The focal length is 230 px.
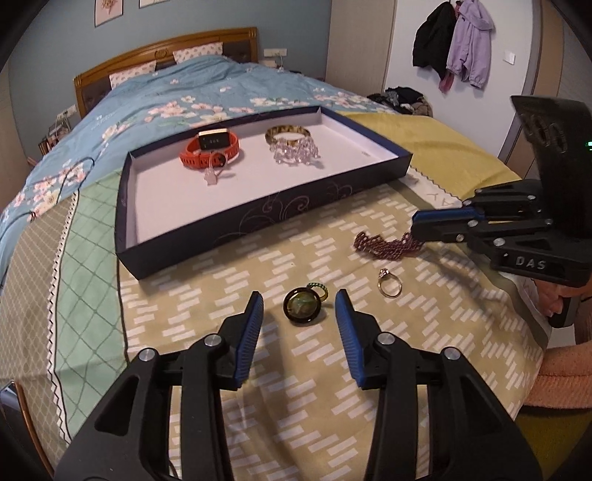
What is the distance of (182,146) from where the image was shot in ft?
0.826

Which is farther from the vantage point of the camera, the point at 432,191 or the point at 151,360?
the point at 432,191

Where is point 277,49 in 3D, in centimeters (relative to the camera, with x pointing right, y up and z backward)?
(-22.0, 195.1, -175.1)

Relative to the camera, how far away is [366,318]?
0.294 ft

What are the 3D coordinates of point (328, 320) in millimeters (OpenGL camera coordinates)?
(18, -50, -131)

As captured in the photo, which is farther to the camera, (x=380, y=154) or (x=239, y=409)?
(x=380, y=154)

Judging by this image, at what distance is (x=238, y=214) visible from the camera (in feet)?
0.501

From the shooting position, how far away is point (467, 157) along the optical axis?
325 mm

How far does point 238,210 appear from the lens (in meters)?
0.151

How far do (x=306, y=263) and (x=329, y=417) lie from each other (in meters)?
0.102

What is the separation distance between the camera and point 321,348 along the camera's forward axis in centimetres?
11.9

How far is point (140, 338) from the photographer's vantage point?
109 millimetres

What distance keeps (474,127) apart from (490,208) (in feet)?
5.266

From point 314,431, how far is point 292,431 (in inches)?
0.45

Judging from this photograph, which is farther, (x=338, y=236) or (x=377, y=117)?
(x=377, y=117)

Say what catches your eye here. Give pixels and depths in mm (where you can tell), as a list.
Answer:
- black-rimmed green ring (302, 306)
- patterned bedspread (259, 370): 108 mm

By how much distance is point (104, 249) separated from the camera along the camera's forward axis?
0.496 feet

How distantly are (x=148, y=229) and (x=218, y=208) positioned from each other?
0.226 feet
